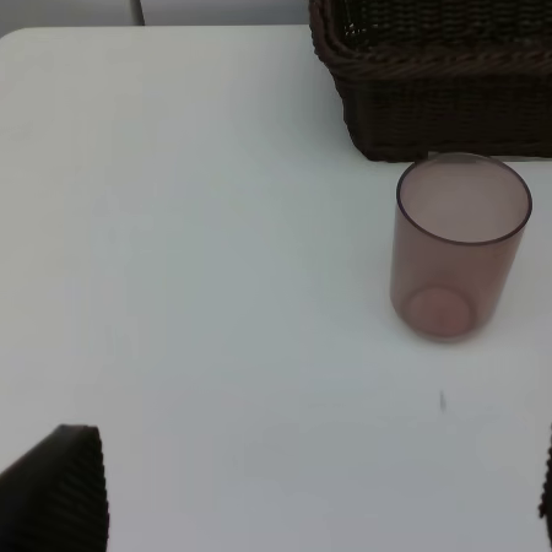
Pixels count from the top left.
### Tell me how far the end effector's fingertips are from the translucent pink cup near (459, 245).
Roughly 25.2 cm.

